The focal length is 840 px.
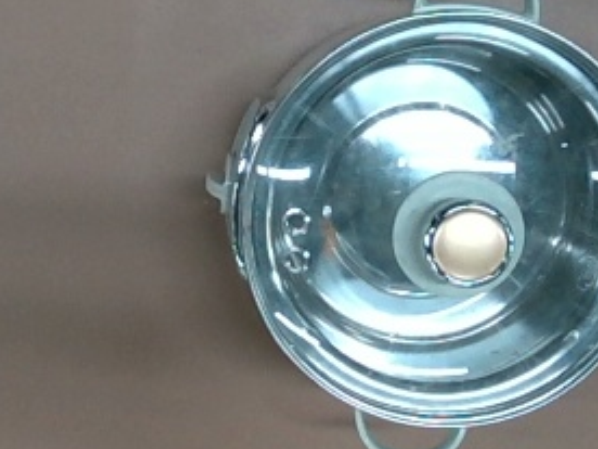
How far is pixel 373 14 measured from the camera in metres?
0.596

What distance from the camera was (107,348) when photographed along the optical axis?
62.9cm

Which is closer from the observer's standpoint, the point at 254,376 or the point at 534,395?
the point at 534,395

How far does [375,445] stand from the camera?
2.064 feet

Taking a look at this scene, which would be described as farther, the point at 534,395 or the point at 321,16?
the point at 321,16

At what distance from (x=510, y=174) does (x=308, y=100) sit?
0.541 feet

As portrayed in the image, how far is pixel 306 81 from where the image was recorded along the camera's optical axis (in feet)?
1.555

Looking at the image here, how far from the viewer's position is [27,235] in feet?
2.014

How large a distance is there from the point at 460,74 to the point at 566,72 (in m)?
0.075

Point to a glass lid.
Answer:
(456, 239)

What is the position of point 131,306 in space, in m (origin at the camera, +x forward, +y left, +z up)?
(0.625, 0.127, -0.062)

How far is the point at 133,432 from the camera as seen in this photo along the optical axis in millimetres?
640

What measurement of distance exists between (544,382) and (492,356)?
4.1cm

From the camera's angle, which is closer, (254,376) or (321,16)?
(321,16)

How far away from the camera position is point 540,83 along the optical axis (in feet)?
1.618

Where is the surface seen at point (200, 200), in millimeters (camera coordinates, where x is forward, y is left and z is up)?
(614, 73, 18)

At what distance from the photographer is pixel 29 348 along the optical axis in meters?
0.627

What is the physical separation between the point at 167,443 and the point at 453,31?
0.372 m
